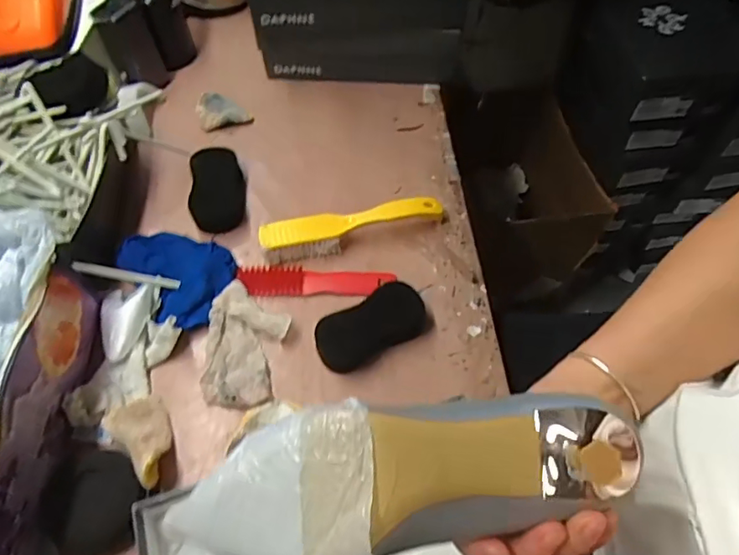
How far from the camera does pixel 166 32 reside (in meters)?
0.823

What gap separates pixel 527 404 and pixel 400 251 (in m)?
0.406

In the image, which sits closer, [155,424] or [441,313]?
[155,424]

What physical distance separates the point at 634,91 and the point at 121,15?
0.864 m

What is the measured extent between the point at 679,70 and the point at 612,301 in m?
0.715

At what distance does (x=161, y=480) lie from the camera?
537mm

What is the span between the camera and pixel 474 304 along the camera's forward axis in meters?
0.640

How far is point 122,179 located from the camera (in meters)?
0.696

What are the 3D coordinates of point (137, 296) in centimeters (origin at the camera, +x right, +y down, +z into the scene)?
(-25.9, 2.1, 61.2)

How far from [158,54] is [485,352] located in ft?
2.123

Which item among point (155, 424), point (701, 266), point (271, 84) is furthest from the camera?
point (271, 84)

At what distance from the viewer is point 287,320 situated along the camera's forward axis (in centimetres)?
61.4

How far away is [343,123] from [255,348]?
36.5 centimetres

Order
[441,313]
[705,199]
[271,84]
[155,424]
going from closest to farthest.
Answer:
[155,424]
[441,313]
[271,84]
[705,199]

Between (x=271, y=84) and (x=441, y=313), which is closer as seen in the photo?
(x=441, y=313)

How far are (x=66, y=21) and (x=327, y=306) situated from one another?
52.4 centimetres

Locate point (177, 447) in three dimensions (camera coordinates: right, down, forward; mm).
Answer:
(-199, 176, 567)

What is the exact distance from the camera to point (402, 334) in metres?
0.620

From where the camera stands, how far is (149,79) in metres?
0.818

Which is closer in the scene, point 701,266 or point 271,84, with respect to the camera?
point 701,266

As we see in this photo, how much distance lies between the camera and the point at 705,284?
13.19 inches

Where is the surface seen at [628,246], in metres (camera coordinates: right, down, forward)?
(0.640, -0.078, 1.350)

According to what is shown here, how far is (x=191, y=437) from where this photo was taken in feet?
1.877
